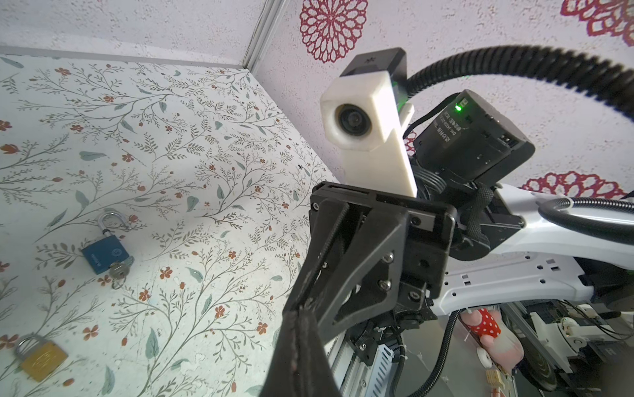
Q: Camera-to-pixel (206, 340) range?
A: 312 millimeters
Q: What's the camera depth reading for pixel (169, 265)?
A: 334 millimeters
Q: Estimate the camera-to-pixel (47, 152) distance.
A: 322 millimeters
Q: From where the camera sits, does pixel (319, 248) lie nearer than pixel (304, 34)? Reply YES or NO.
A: YES
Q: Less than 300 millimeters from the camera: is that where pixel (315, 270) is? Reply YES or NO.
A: YES
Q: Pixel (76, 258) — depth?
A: 281 millimeters
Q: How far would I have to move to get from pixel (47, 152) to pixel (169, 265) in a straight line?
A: 234 millimeters
